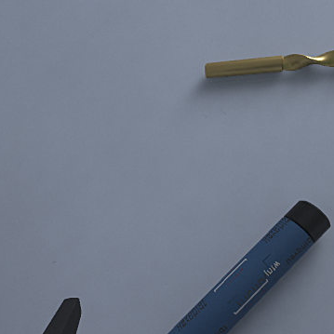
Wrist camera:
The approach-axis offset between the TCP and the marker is 25 millimetres.
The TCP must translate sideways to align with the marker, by 12 millimetres right.
